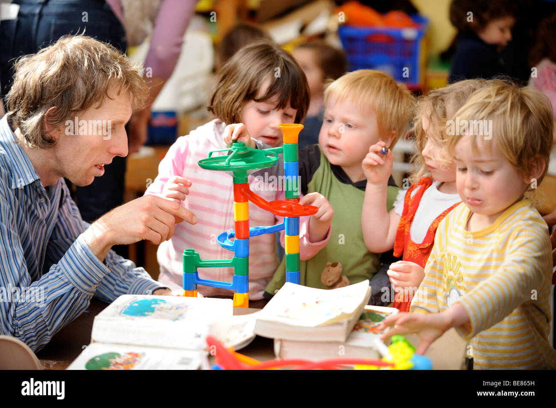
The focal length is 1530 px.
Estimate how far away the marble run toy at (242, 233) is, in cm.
292.5
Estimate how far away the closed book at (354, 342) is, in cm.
270.3
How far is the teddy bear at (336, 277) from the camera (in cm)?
329.4
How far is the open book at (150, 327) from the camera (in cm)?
273.1
